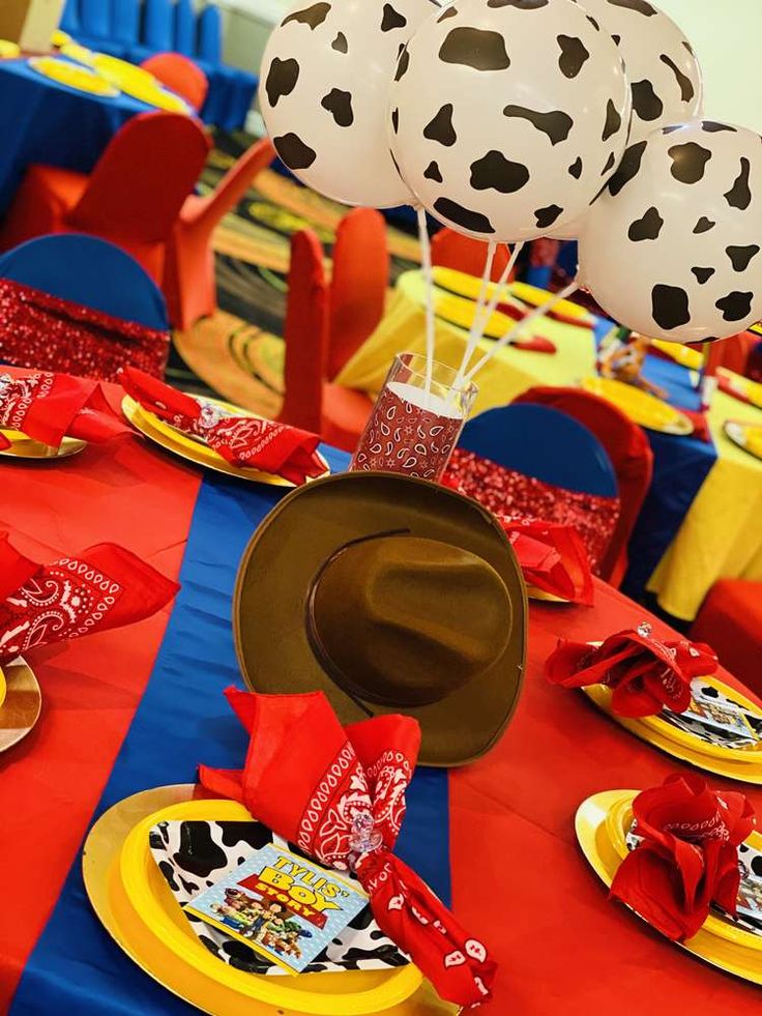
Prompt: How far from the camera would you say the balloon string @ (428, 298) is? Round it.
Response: 2.11 metres

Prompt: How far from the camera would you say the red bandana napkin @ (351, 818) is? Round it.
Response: 1.67 metres

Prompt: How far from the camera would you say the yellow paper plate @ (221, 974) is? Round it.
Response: 1.51 metres

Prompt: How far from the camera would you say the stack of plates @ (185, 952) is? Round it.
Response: 1.51 metres

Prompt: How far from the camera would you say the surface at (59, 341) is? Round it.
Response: 2.88 metres

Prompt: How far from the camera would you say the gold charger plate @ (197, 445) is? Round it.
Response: 2.43 metres

